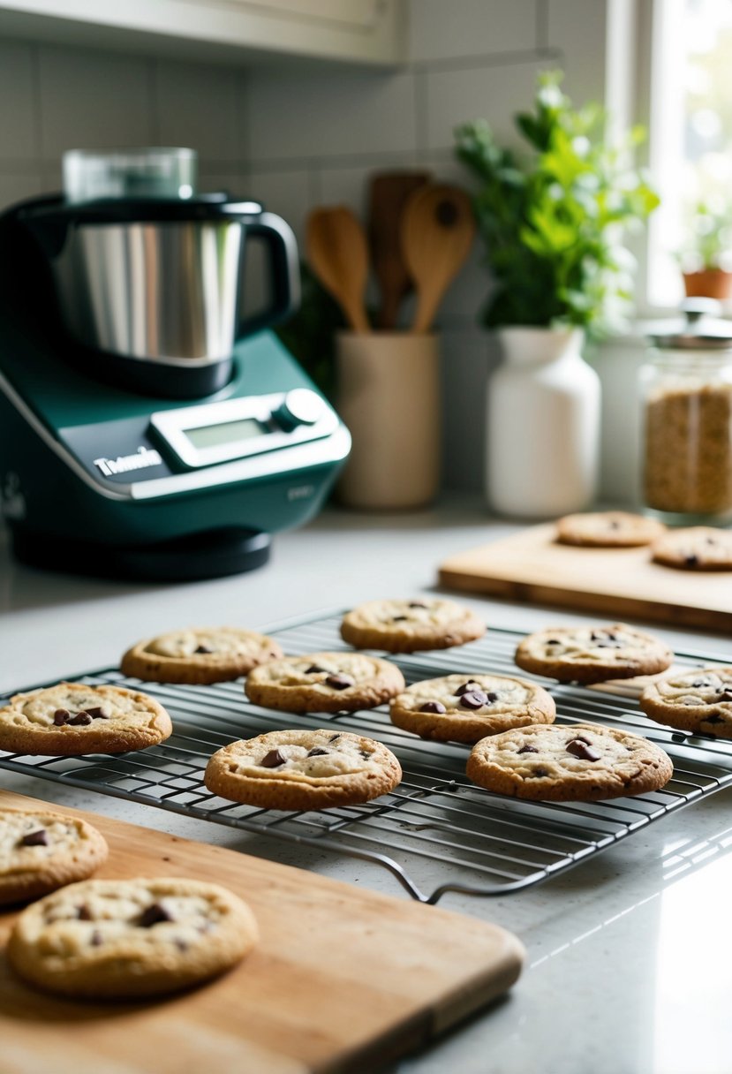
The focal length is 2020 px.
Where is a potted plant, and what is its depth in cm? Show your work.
Pixel: (552, 291)
Edge pixels: (542, 513), (558, 75)
Apparent size = sqrt((558 - 542)^2 + (513 - 75)^2) = 438 px
Actual size: about 34.9 cm
Depth = focal length * actual size / apparent size = 2020 * 34.9 / 438 = 161.0 cm
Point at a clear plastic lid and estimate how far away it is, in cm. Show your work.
Pixel: (130, 174)
Edge pixels: (64, 175), (197, 172)
Apparent size = sqrt((197 - 64)^2 + (175 - 172)^2) = 133 px
Actual size: about 9.7 cm
Depth = focal length * actual size / apparent size = 2020 * 9.7 / 133 = 147.3 cm
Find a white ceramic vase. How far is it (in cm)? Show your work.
Pixel: (542, 424)
Edge pixels: (540, 517), (544, 329)
Apparent size = sqrt((544 - 540)^2 + (517 - 329)^2) = 188 px
Actual size: about 14.9 cm
Depth = focal length * actual size / apparent size = 2020 * 14.9 / 188 = 160.1 cm
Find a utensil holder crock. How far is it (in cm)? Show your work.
Pixel: (389, 418)
Edge pixels: (388, 332), (394, 508)
Apparent size = sqrt((394 - 388)^2 + (508 - 332)^2) = 176 px
Actual size: about 14.6 cm
Depth = focal length * actual size / apparent size = 2020 * 14.6 / 176 = 167.6 cm
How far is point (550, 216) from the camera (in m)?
1.584
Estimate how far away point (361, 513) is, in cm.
169.2
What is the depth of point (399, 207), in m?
1.705
